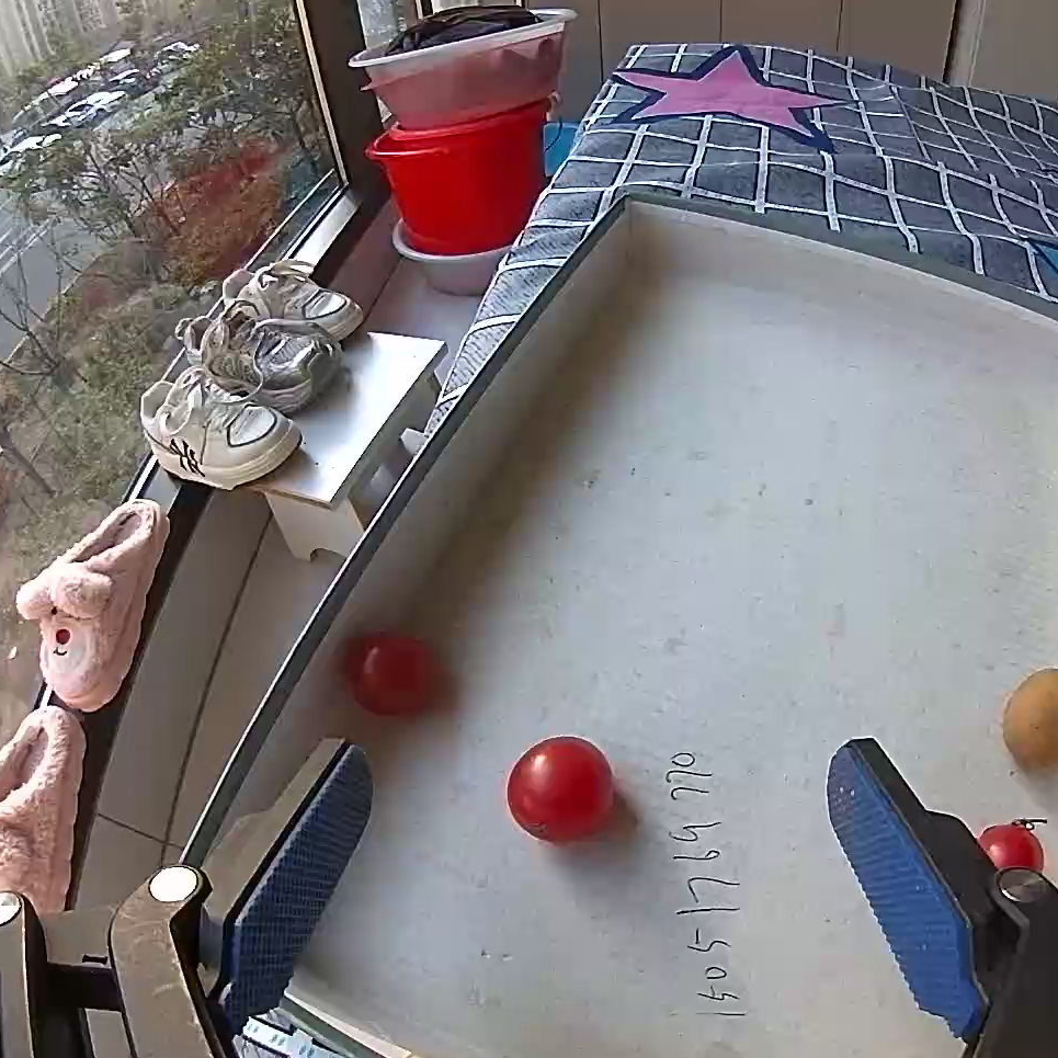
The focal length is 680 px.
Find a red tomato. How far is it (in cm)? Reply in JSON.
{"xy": [559, 787], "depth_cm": 13.2}
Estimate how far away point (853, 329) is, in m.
0.248
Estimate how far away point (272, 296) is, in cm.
76.7
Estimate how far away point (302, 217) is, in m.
1.127
